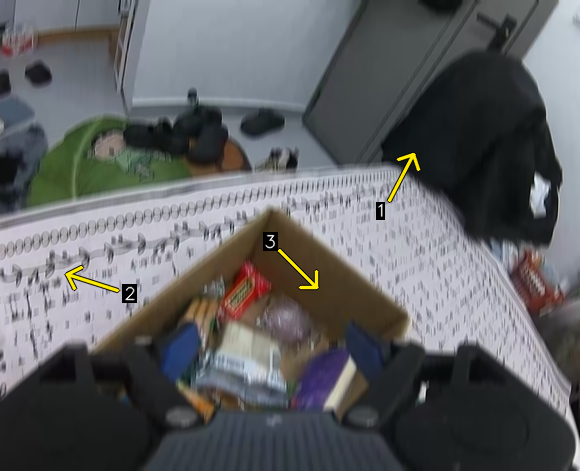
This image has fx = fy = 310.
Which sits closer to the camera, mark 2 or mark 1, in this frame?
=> mark 2
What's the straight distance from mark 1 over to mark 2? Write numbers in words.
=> sixty-two centimetres
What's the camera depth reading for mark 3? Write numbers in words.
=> twenty-eight centimetres
